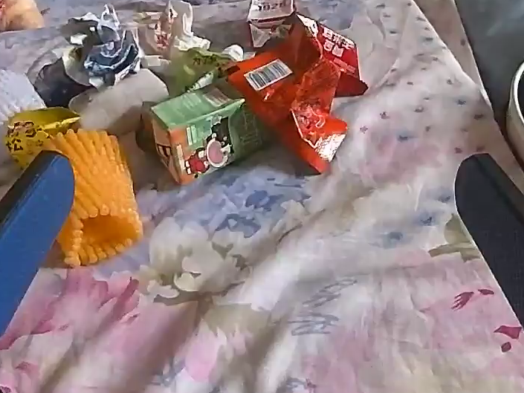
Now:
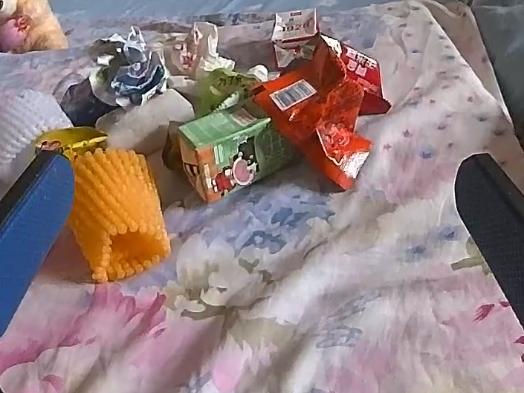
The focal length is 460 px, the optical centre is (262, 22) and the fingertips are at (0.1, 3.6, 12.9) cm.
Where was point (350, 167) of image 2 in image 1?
[326, 149]
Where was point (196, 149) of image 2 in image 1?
[169, 130]
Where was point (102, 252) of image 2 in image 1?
[73, 235]
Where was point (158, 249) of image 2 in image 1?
[130, 233]
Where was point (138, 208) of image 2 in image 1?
[110, 190]
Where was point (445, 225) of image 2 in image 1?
[422, 210]
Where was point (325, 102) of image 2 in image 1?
[300, 82]
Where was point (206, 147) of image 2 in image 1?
[179, 128]
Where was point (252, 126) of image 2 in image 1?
[226, 107]
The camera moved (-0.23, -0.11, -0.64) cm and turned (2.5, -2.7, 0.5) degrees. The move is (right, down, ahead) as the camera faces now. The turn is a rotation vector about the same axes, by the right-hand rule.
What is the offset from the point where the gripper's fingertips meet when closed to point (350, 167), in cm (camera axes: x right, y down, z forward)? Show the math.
Match in image 1: (326, 149)
Lens distortion: small
Without the rotation = (326, 149) rotated by (-2.5, 2.7, -0.5) degrees = (350, 171)
Disparity in y = 171 - 167 = 4 px, too small to triangulate
Estimated depth ~ 29.1 cm
Right of the camera ~ 5.9 cm
Down from the camera ~ 9.6 cm
Offset = (right, down, depth) - fingertips = (5.9, 9.6, 29.1) - (0.1, 3.6, 12.9) = (5.8, 6.0, 16.2) cm
If I closed now, would that point be between the fingertips? no
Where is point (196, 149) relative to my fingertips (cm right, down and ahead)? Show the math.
Match in image 1: (169, 130)
Lens distortion: small
Without the rotation = (169, 130) rotated by (-2.5, 2.7, -0.5) degrees = (191, 151)
Disparity in x = 191 - 196 = -5 px, too small to triangulate
Estimated depth ~ 27.3 cm
Right of the camera ~ -4.0 cm
Down from the camera ~ 7.8 cm
Offset = (right, down, depth) - fingertips = (-4.0, 7.8, 27.3) - (0.1, 3.6, 12.9) = (-4.1, 4.2, 14.4) cm
If I closed now, would that point be between the fingertips? no
